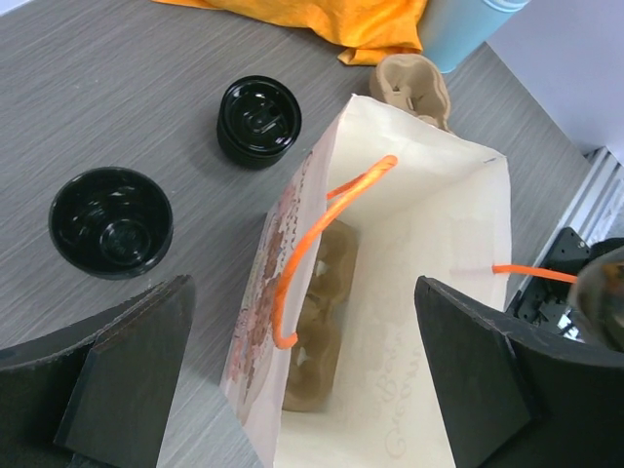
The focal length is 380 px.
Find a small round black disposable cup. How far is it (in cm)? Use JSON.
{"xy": [111, 214], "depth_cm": 36.9}
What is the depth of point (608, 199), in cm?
69.3
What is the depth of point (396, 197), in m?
0.343
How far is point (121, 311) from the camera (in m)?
0.102
